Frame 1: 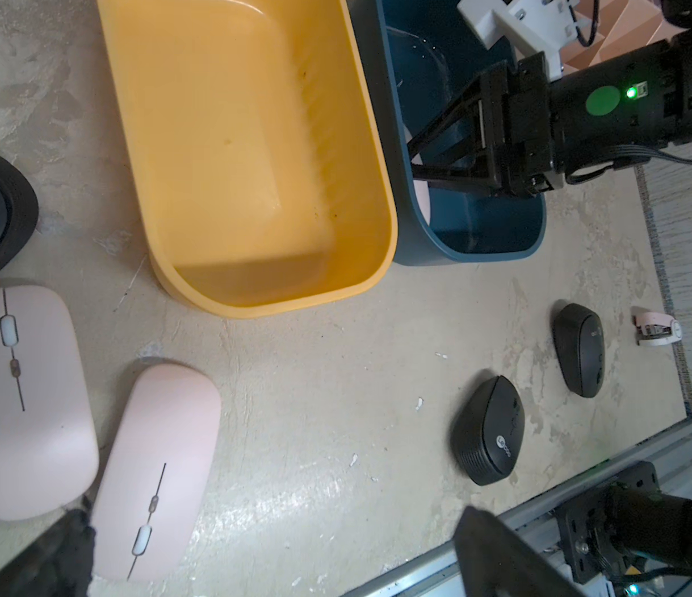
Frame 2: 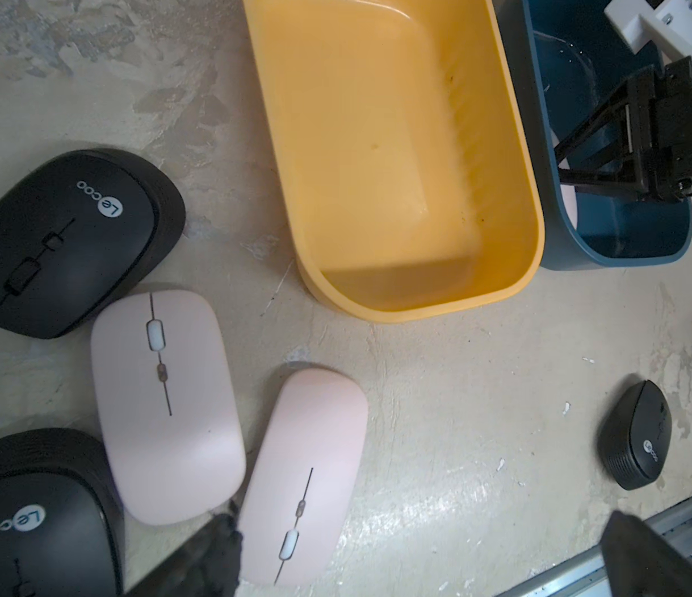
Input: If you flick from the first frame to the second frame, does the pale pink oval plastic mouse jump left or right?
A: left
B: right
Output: B
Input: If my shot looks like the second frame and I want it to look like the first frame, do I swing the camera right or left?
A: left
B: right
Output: B
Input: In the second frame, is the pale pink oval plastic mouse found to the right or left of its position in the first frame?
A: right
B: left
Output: A
